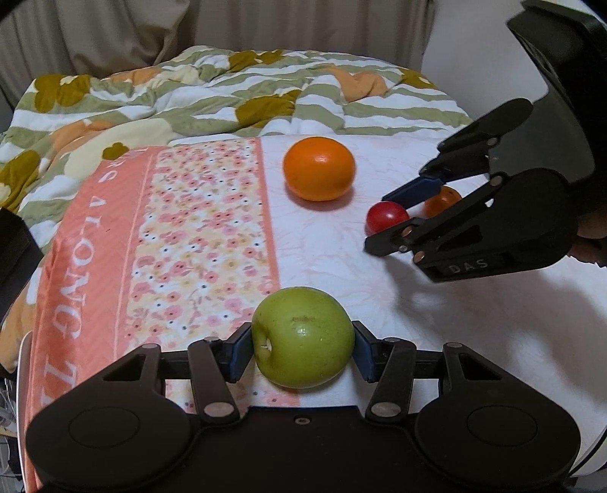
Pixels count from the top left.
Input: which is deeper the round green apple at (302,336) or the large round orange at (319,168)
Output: large round orange
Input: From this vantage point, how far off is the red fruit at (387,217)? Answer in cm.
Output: 19.4
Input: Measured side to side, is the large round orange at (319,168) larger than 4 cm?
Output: yes
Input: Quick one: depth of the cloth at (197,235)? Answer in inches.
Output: 7.9
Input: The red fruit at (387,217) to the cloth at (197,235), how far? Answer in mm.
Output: 140
